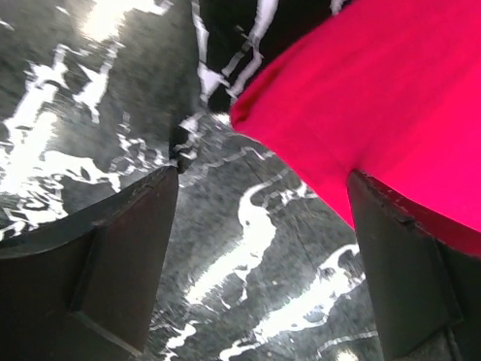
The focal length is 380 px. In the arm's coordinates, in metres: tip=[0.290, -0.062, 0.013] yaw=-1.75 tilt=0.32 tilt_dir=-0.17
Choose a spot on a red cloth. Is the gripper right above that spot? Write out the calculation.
Red cloth: pixel (436, 87)
Going straight down, the gripper lands at: (262, 174)
Offset right in the picture ≈ 0.061 m
Offset up in the picture ≈ 0.040 m
Picture right, in the arm's axes = (cos(yaw), sin(yaw)) = (cos(-1.75), sin(-1.75)) = (-0.178, -0.984)
Picture up, in the arm's axes = (-sin(yaw), cos(yaw)) = (0.984, -0.178)
Move = offset right * picture right + offset up * picture up = 0.061 * (-0.178, -0.984) + 0.040 * (0.984, -0.178) = (0.029, -0.067) m
New position = tip + move = (0.290, -0.062) + (0.029, -0.067) = (0.319, -0.129) m
Length of the move = sqrt(0.029^2 + (-0.067)^2) = 0.073 m
Lined up (within 0.02 m)? 0.073 >= 0.02, so no
